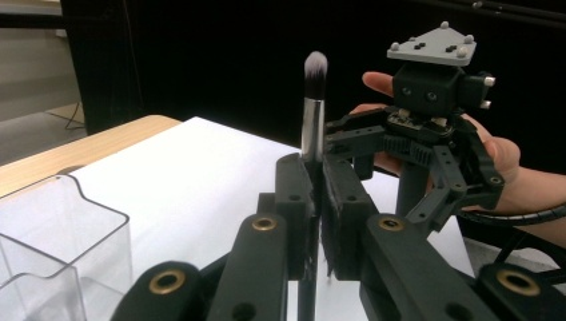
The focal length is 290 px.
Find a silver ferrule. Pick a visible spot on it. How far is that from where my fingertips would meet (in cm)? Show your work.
Where the fingertips would meet: at (308, 179), depth ~ 11.4 cm
Silver ferrule: at (313, 117), depth ~ 9.3 cm
Forward = object depth - fingertip depth = 9.3 - 11.4 = -2.1 cm
Right of the fingertips ~ 0.0 cm
Down from the fingertips ~ -2.1 cm
Distance = sqrt(forward**2 + right**2 + down**2) = sqrt((-2.1)**2 + 0.0**2 + (-2.1)**2) = 3.0 cm
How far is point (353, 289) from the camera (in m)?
0.286
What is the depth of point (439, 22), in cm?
94.4
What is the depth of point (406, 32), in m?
0.988
